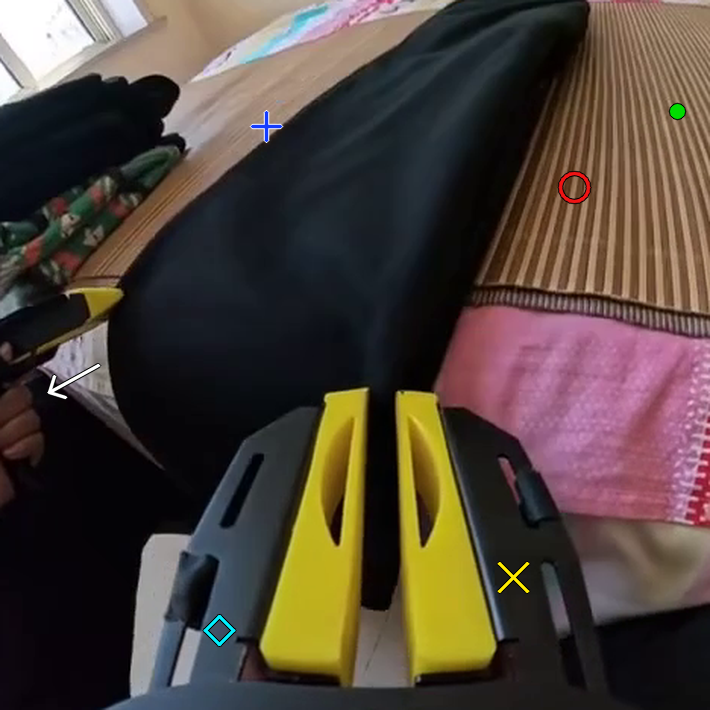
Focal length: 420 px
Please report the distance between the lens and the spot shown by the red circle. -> Approximately 277 millimeters
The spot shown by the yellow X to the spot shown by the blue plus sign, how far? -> Approximately 700 millimeters
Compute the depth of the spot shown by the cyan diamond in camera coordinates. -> Approximately 57 millimeters
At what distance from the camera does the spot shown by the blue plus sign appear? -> Approximately 616 millimeters
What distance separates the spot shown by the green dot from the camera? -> Approximately 314 millimeters
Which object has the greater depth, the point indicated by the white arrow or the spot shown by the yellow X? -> The point indicated by the white arrow
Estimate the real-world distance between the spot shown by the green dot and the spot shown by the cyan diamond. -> Approximately 516 millimeters
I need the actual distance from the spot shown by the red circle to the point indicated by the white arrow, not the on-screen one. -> Approximately 605 millimeters
